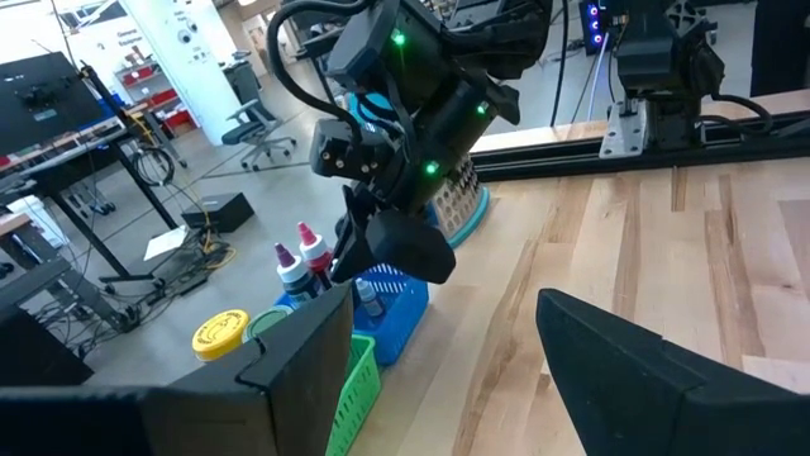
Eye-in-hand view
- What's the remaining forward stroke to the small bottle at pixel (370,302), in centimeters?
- I'd say 29.9 centimetres.
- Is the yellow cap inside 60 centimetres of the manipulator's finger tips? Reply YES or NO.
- YES
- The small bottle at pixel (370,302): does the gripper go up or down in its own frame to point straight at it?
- Go down.
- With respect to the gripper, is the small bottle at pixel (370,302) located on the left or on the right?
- Left, as far as I can tell.
